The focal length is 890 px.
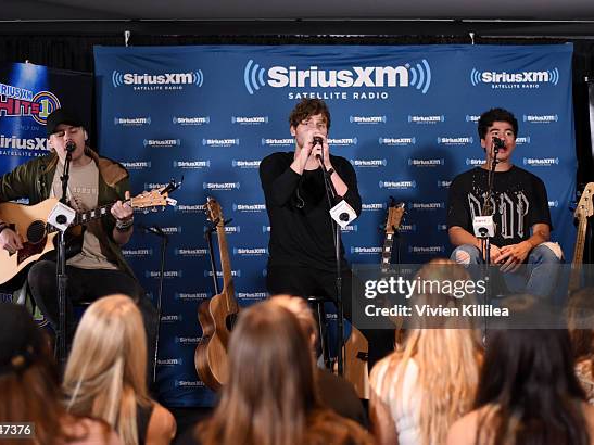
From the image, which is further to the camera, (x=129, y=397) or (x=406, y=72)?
(x=406, y=72)

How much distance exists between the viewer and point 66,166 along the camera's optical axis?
4.86 m

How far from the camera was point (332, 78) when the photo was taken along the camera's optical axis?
650 centimetres

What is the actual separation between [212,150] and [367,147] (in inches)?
44.6

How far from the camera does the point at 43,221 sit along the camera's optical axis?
528cm

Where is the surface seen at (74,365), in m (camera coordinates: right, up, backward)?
(-0.62, -0.40, -2.48)

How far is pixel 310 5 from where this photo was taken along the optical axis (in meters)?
6.32

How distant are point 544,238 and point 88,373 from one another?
385 cm

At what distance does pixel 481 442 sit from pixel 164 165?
445 centimetres

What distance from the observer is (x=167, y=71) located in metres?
6.46

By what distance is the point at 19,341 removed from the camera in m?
2.28

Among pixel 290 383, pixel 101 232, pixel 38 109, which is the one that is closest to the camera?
pixel 290 383

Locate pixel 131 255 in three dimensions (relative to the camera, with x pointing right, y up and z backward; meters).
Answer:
(-1.19, -0.24, -6.39)

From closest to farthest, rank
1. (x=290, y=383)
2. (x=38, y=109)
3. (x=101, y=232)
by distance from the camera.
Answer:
(x=290, y=383) → (x=101, y=232) → (x=38, y=109)

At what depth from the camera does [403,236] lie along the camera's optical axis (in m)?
6.48

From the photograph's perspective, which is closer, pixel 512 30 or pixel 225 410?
pixel 225 410

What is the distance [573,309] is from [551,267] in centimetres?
229

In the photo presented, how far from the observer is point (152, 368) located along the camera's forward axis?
19.0 feet

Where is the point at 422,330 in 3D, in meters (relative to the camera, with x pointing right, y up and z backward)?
(0.41, -0.36, -2.93)

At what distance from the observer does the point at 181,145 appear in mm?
6453

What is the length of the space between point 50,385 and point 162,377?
398cm

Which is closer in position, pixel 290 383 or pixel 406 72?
pixel 290 383

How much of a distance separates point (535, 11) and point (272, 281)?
2993 millimetres
